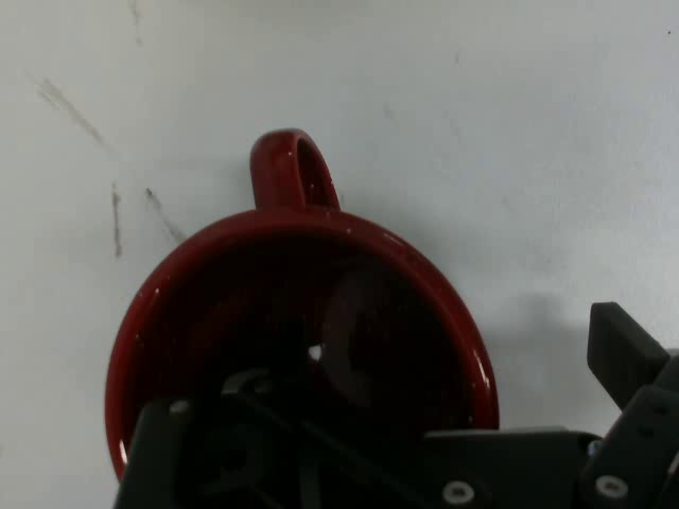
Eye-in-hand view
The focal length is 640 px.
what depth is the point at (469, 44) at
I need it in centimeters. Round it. 23 centimeters.
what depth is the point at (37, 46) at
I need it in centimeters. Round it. 27 centimeters.
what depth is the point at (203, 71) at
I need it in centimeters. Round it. 26 centimeters.
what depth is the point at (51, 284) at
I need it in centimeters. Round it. 27 centimeters.
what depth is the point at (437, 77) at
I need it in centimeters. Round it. 24 centimeters.
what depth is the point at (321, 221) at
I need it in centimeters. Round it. 15 centimeters.
